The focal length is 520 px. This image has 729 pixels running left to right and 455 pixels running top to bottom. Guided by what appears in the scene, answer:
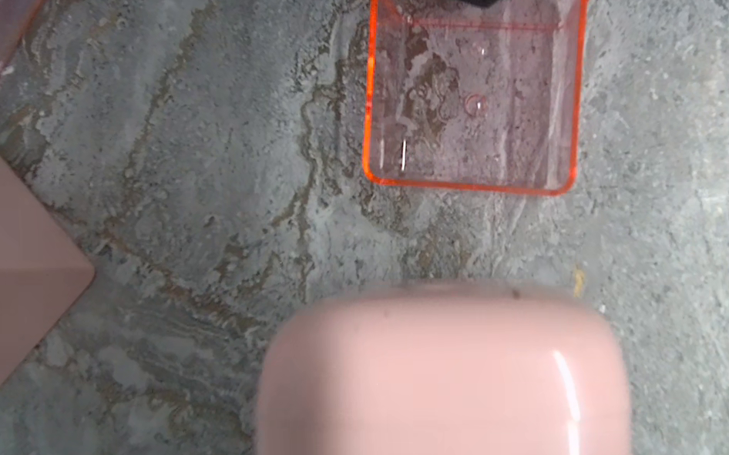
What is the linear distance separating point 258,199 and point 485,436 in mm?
109

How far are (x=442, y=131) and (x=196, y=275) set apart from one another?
82 mm

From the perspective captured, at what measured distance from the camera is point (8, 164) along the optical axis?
7.06 inches

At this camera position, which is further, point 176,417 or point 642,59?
point 176,417

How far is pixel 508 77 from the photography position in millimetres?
143

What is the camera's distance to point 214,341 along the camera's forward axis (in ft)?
0.525

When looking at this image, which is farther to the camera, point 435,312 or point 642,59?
point 642,59

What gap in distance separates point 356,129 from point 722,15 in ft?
0.358

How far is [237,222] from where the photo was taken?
160 millimetres

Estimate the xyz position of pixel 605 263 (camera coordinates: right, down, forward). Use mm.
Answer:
(67, 9, 134)

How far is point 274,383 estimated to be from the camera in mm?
74

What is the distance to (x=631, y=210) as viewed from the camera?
0.436 feet

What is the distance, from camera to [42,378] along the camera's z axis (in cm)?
17.3

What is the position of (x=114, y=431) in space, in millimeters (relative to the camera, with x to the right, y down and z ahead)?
(-70, 55, 166)

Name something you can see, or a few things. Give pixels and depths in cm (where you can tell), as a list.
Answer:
- clear red tray (472, 112)
- pink pencil sharpener (444, 391): 6.7 cm

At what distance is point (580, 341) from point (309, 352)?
3.7 cm

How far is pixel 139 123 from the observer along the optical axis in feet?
0.555
